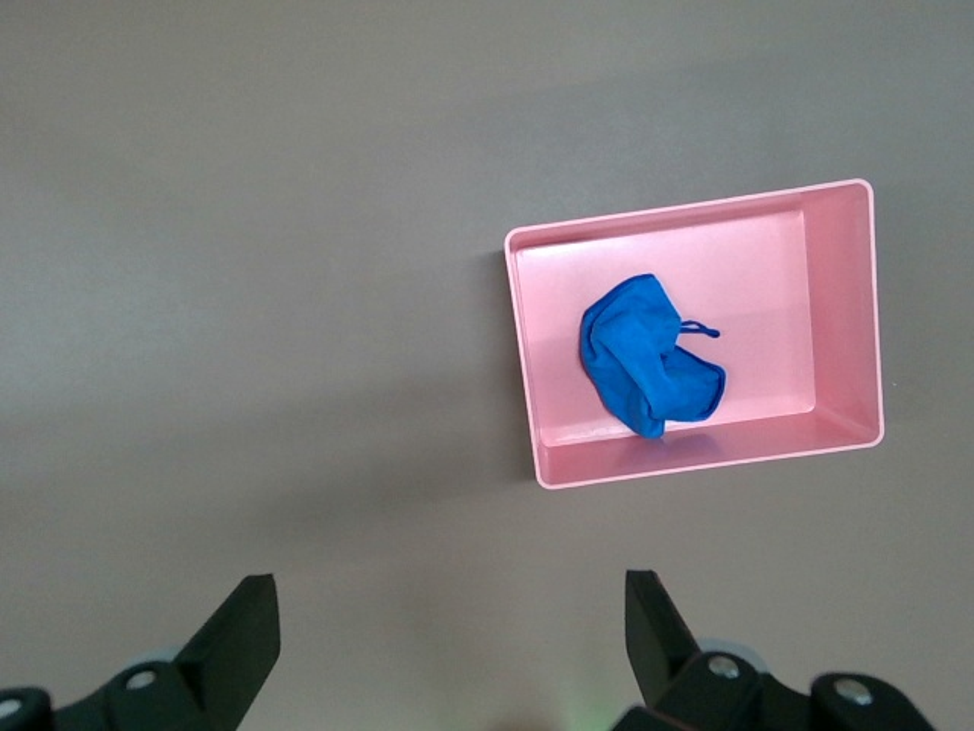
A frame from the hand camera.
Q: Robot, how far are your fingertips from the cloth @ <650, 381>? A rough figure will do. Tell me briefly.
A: Something like 435 millimetres.
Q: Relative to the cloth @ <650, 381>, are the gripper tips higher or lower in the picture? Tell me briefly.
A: In the picture, the gripper tips appear lower than the cloth @ <650, 381>.
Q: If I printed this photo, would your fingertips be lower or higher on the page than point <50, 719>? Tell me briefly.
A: The fingertips are higher in the photo.
